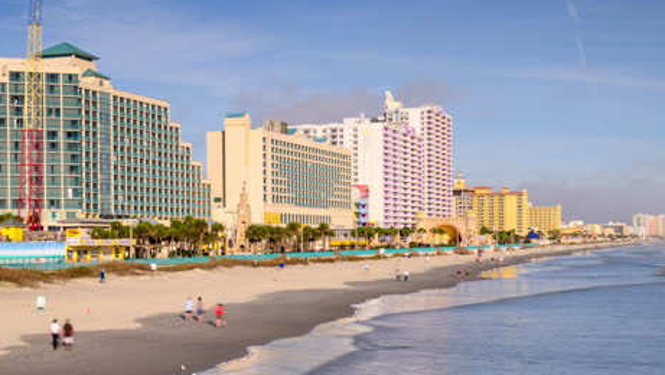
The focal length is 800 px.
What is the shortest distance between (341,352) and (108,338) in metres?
11.8

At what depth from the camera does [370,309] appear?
64599 mm

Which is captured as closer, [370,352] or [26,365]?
[26,365]

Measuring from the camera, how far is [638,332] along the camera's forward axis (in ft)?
159

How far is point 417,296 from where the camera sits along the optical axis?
79.7 meters

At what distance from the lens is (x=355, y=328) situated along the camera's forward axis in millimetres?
50405

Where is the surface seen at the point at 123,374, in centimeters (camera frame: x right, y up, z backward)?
(-818, -733, -3070)

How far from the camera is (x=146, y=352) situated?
3623 cm

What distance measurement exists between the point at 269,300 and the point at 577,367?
3691cm

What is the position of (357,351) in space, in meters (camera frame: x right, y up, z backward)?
(1.11, -7.99, -39.62)

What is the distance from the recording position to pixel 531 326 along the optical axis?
167 ft

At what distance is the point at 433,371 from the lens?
33.5m

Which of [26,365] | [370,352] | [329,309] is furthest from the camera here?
[329,309]

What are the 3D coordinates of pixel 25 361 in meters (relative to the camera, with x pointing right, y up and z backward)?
(-12.60, -7.18, -31.77)

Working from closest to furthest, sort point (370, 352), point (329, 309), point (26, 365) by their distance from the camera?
point (26, 365) < point (370, 352) < point (329, 309)

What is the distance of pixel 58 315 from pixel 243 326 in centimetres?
1164

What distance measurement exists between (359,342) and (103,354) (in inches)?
560

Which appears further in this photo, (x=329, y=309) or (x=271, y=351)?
(x=329, y=309)

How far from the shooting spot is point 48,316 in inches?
1879

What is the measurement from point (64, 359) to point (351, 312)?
3165 centimetres

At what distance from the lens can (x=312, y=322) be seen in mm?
53520

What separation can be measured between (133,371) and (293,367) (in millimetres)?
6977
